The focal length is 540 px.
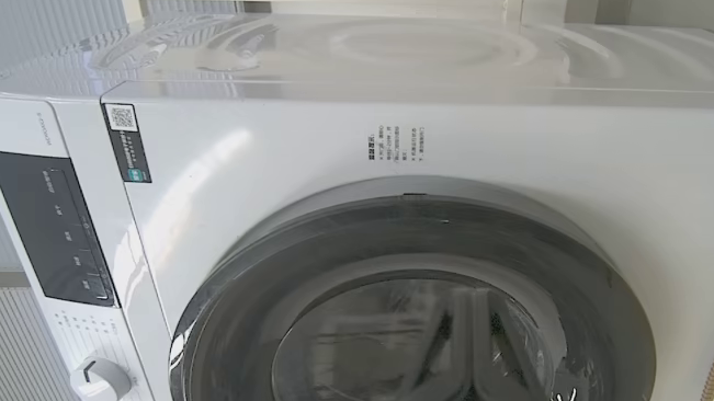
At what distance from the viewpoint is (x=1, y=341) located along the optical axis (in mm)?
1665

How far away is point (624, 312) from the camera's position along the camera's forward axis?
421 mm

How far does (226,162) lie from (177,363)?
191mm

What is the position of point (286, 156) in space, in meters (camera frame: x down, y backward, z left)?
(-0.034, -0.444, 0.053)

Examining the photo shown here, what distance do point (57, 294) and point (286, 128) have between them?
284 mm

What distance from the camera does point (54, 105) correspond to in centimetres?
45.2

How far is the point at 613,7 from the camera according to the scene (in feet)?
3.030

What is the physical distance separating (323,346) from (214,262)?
0.431 ft

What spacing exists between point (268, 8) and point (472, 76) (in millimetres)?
843

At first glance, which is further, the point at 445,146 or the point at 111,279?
the point at 111,279

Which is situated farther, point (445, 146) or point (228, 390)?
point (228, 390)

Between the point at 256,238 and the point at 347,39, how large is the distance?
0.899ft

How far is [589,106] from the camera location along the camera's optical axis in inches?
15.72

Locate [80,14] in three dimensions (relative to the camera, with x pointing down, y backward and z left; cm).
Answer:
(-39.0, -124.5, 57.3)

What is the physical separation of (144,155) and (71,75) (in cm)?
11.7

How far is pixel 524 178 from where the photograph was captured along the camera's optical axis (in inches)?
16.93

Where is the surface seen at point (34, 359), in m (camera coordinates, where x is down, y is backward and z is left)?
(0.462, -1.688, 0.915)

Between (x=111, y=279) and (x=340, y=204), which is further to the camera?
(x=111, y=279)

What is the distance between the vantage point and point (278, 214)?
46.2 centimetres

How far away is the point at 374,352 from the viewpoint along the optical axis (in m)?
0.546

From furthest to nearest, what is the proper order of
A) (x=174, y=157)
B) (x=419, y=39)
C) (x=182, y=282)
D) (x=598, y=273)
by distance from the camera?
(x=419, y=39), (x=182, y=282), (x=174, y=157), (x=598, y=273)

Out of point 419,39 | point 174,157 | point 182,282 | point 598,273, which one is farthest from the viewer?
point 419,39

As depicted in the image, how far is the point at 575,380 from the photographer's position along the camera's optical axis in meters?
0.493
